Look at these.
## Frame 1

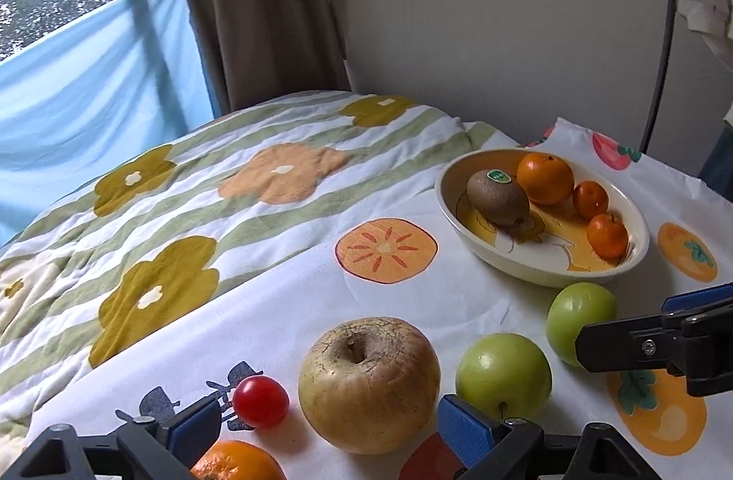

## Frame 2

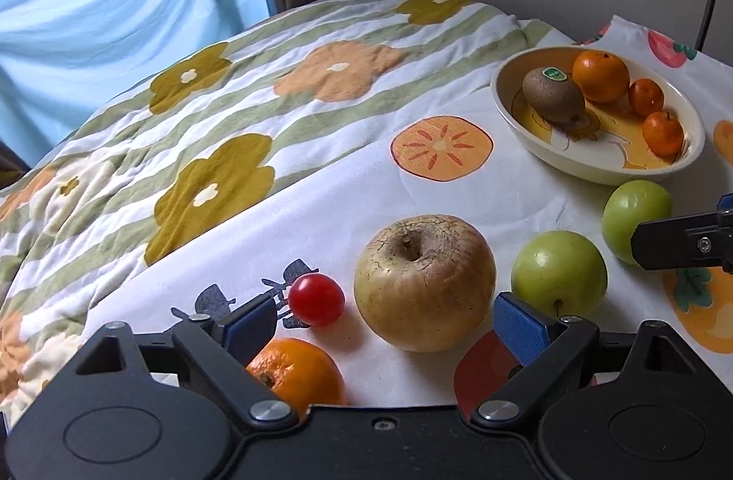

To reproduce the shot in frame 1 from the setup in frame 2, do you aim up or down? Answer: up
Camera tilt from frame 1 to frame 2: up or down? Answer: down
